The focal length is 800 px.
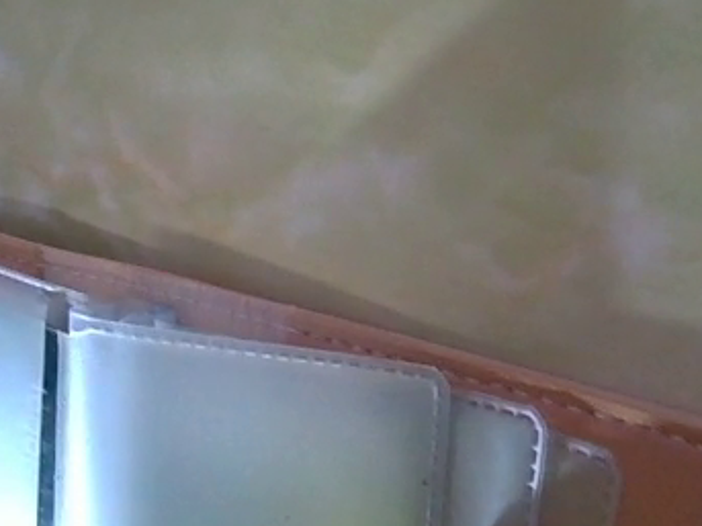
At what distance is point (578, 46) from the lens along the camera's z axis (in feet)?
0.272

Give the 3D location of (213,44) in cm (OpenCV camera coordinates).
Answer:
(-1.8, -2.9, 10.9)

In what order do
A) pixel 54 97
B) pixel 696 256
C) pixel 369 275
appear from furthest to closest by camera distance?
pixel 54 97
pixel 369 275
pixel 696 256

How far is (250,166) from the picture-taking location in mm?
107

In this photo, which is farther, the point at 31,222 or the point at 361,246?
the point at 31,222

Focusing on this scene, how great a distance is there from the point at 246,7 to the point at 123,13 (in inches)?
0.89

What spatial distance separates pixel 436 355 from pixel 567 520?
2.4 cm

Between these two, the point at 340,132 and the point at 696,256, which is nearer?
the point at 696,256

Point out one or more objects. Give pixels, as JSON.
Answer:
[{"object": "clear sleeves", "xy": [256, 477]}]

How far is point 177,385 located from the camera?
0.109 metres

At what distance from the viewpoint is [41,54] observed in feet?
0.417

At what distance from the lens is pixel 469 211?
91mm

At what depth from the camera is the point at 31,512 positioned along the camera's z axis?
5.11 inches

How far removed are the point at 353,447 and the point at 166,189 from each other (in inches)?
1.82

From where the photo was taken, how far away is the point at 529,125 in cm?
8.6

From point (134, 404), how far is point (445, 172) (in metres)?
0.055

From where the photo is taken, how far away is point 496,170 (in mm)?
89

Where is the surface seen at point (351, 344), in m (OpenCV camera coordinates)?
(0.000, 0.010, 0.099)
